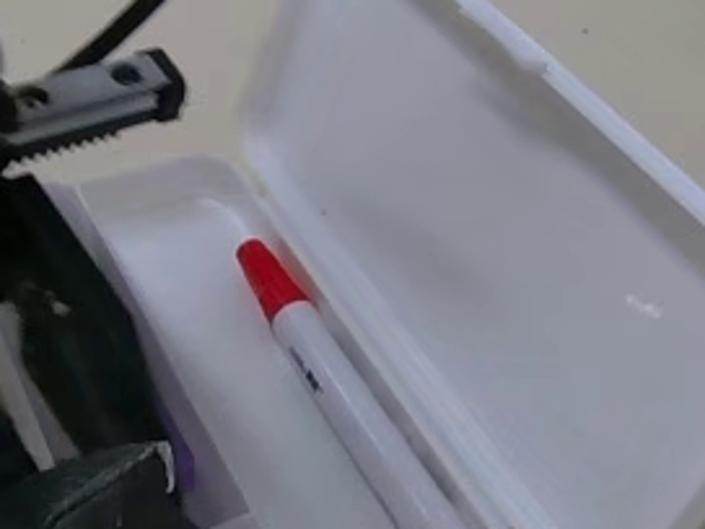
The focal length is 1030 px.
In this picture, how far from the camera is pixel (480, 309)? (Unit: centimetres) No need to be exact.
I'd say 25 cm.

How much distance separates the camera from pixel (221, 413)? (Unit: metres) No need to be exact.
Depth: 0.27 m.

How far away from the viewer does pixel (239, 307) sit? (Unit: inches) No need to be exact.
It's 12 in away.

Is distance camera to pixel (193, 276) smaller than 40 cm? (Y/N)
Y

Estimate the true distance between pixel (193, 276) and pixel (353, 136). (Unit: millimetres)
That's roughly 65 mm.

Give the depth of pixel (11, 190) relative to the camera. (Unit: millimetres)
Estimated at 199 mm.

